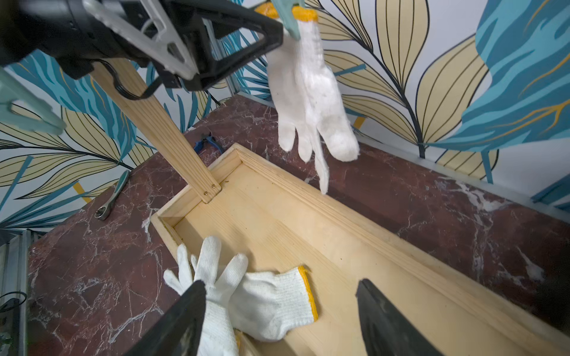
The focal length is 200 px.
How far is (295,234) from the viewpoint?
0.363 meters

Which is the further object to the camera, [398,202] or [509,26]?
[398,202]

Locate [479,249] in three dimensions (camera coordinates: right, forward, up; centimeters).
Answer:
(29.3, 29.5, -10.3)

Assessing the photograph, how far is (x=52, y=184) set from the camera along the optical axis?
54.7 centimetres

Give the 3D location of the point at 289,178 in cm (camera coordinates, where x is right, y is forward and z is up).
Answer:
(1.7, 38.4, -0.5)

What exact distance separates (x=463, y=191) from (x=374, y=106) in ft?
0.724

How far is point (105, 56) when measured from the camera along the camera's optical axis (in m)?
0.180

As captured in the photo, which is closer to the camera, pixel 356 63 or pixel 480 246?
pixel 480 246

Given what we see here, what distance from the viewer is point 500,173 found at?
13.71 inches

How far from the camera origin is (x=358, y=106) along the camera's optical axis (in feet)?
1.525

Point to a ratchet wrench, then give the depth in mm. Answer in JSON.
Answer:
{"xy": [112, 197], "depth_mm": 536}

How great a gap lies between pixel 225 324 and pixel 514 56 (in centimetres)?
48.4

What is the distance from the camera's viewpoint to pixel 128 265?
1.346 ft

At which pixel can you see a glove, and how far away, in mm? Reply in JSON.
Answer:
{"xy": [271, 305], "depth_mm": 290}

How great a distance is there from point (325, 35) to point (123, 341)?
0.637 metres

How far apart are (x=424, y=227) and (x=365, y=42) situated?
32.3cm

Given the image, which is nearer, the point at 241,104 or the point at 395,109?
the point at 395,109

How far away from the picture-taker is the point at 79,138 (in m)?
0.546

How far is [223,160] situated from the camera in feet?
1.526
